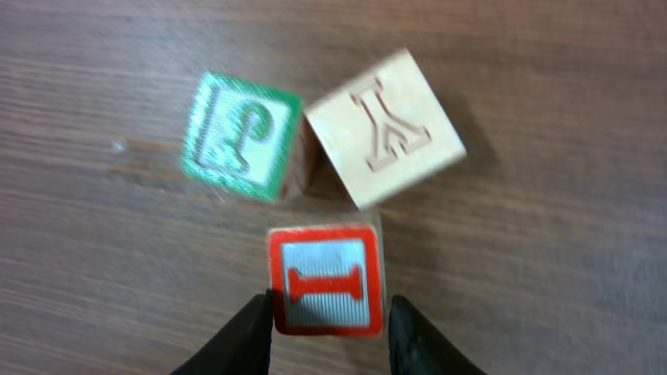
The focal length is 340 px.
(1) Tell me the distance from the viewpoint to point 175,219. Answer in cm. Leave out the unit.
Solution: 12.9
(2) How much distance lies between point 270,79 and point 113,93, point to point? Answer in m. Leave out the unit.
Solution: 0.065
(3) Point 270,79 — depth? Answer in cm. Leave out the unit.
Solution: 12.0
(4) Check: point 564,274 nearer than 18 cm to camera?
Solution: yes
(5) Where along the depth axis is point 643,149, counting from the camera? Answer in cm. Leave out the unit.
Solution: 10.0
